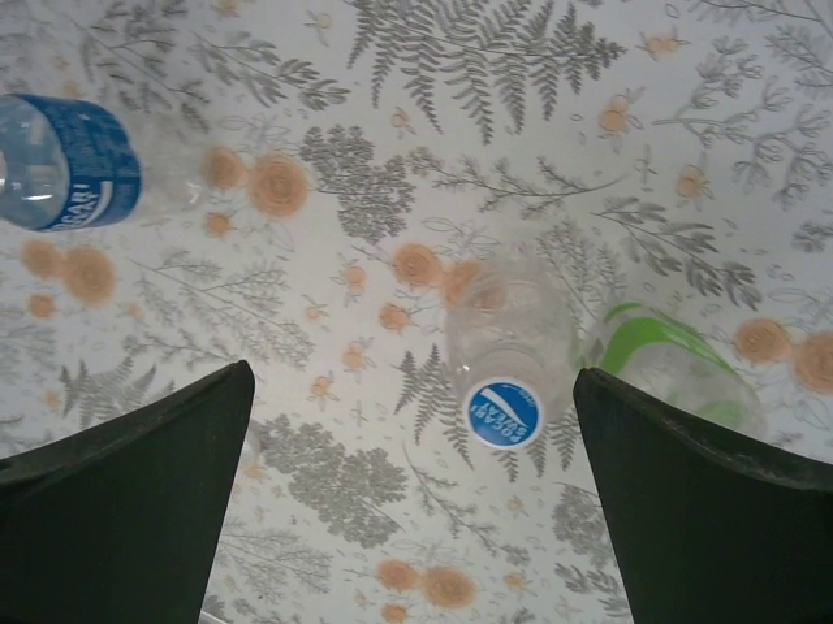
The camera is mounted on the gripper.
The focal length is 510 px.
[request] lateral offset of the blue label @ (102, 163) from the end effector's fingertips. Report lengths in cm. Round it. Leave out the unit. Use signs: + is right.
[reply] -16
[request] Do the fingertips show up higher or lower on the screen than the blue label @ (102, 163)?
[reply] lower
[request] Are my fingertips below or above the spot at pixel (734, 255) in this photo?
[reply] below
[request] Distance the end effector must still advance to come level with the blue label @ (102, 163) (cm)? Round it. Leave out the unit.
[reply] 13
